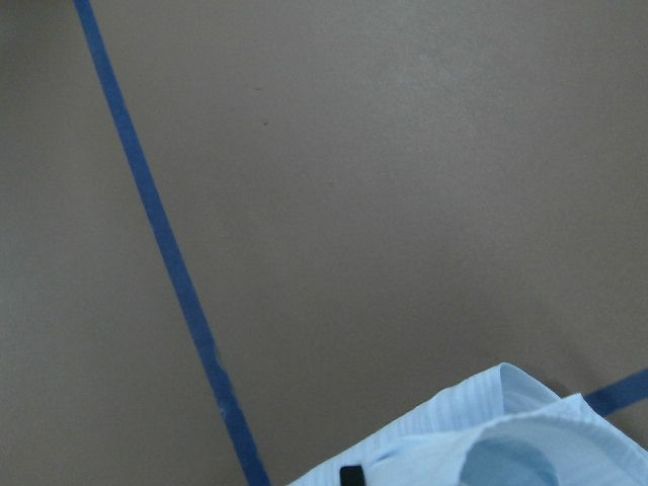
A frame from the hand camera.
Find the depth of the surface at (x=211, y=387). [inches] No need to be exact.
Approximately 9 inches.
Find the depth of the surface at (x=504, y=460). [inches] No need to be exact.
Approximately 7 inches.
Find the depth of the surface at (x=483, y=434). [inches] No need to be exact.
Approximately 7 inches.
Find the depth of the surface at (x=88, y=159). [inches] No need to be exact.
Approximately 10 inches.
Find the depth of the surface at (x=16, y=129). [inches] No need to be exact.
Approximately 11 inches.
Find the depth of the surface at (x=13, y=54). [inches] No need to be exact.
Approximately 12 inches.
